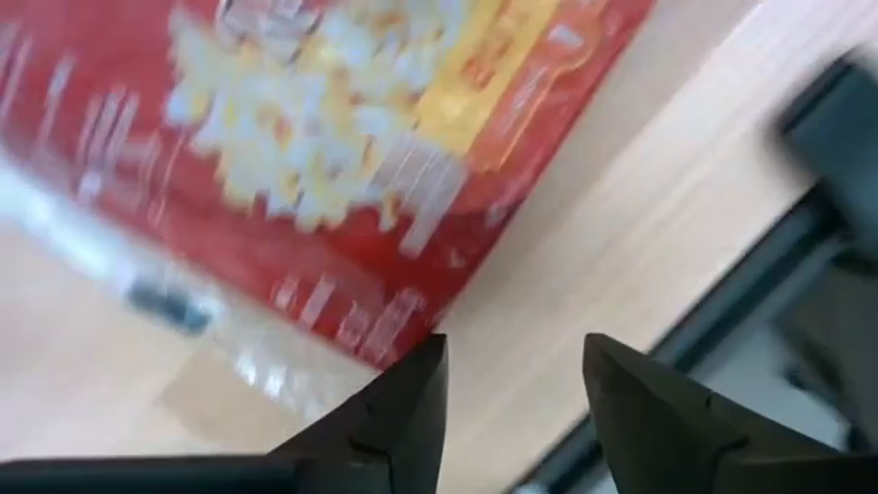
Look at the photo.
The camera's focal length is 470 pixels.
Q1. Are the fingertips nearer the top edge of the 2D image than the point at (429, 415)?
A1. Yes.

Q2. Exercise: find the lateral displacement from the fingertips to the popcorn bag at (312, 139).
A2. 44 mm to the left.

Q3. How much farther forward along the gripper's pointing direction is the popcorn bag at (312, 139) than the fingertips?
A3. About 7 mm.

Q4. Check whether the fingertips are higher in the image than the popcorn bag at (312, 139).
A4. No.

